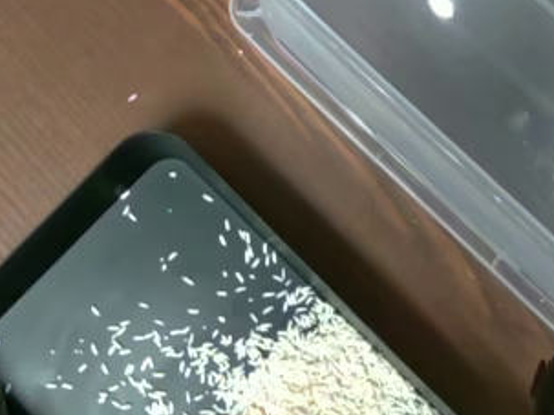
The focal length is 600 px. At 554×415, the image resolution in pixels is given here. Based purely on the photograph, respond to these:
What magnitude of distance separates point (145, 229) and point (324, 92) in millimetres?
126

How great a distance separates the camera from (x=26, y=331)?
330mm

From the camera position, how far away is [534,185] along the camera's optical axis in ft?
1.08

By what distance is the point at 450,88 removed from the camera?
1.087 feet

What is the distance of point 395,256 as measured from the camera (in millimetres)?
330

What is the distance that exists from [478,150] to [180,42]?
17.9 cm

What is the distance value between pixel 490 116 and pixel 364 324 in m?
0.13

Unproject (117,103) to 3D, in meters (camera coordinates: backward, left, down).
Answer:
(-0.337, 0.092, -0.060)

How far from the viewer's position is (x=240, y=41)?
1.101 ft

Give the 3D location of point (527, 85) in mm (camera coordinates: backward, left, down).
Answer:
(-330, -139, -68)

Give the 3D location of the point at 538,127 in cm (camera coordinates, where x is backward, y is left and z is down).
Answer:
(-32.9, -14.4, -4.5)

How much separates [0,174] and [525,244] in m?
0.28

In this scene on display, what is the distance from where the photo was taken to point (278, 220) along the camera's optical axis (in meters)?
0.33

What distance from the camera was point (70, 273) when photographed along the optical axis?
33.0 centimetres

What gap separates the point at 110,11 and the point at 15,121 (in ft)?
0.28

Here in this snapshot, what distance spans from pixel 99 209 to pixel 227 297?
0.283 feet

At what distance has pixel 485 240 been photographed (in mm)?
325

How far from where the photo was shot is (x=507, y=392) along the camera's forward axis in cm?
32.6
